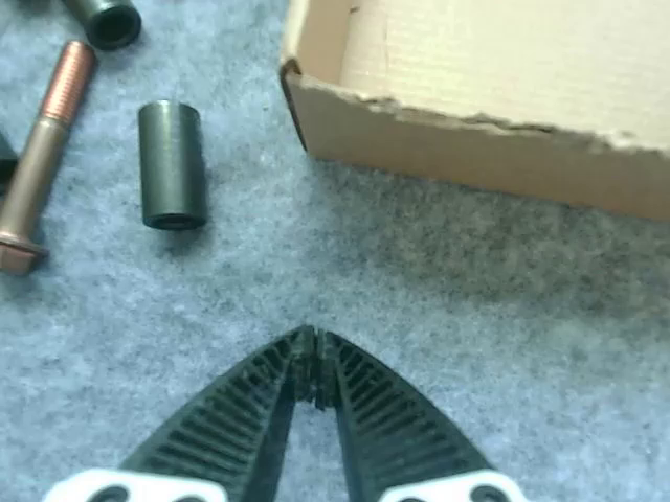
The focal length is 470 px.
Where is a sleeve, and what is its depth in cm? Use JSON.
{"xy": [173, 161], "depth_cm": 13.3}
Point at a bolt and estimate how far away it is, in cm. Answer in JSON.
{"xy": [42, 146], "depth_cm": 14.1}
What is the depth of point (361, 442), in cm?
8.8
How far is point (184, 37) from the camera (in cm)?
15.5
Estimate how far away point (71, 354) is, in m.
0.14
